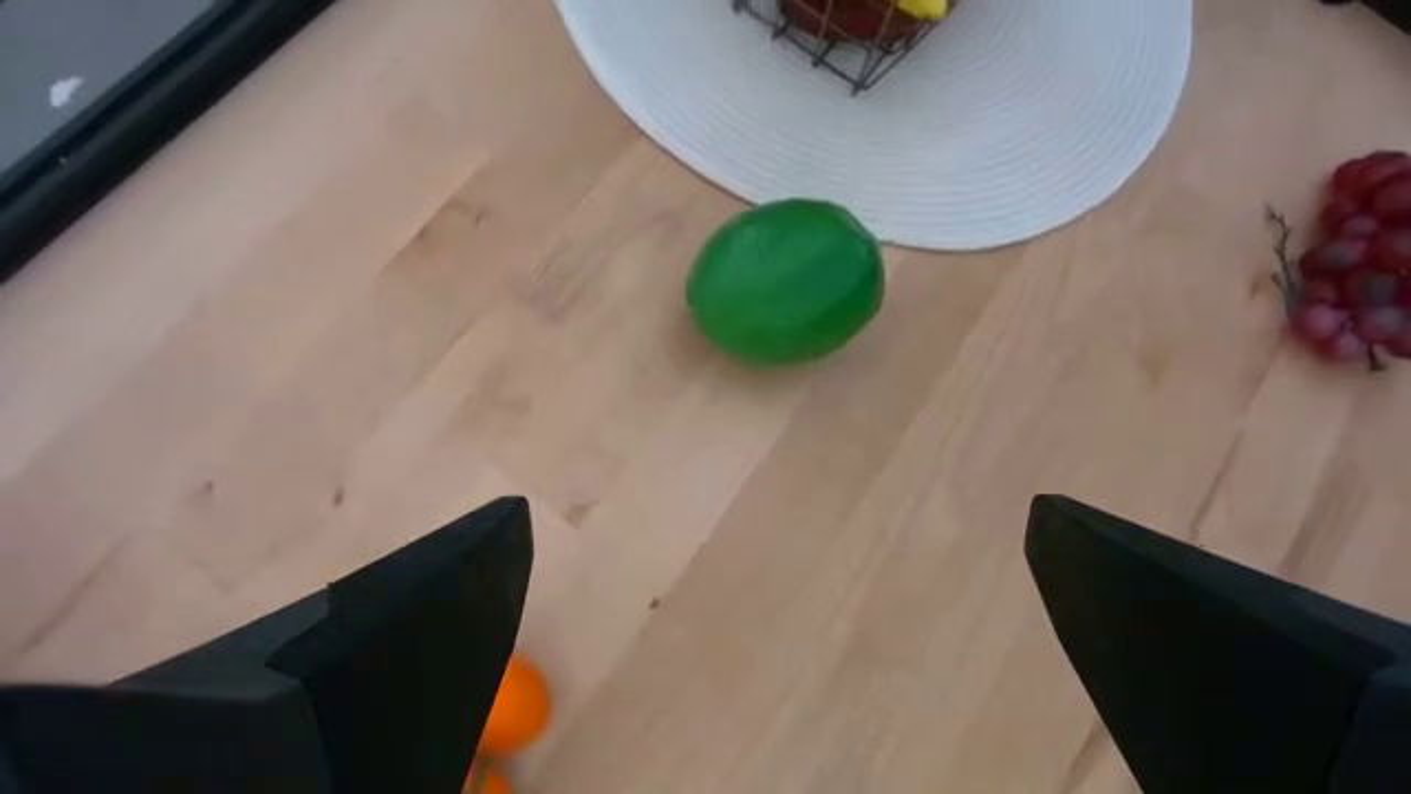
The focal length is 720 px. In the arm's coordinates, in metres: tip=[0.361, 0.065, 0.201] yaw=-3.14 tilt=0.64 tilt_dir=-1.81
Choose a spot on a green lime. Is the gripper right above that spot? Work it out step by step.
Green lime: at (785, 285)
Spot straight below the gripper: (654, 577)
Gap right in the image ≈ 0.044 m
Gap up in the image ≈ 0.110 m
Image right, in the arm's axes = (cos(yaw), sin(yaw)) = (cos(-3.14), sin(-3.14)) = (-1.000, -0.002)
Image up, in the arm's axes = (-sin(yaw), cos(yaw)) = (0.002, -1.000)
Move = gap right × image right + gap up × image up = 0.044 × (-1.000, -0.002) + 0.110 × (0.002, -1.000) = (-0.044, -0.110) m
New position = tip + move = (0.361, 0.065) + (-0.044, -0.110) = (0.317, -0.045) m
Length of the move = √((-0.044)² + (-0.110)²) = 0.118 m
Lined up (within 0.02 m)? 0.118 ≥ 0.02, so no
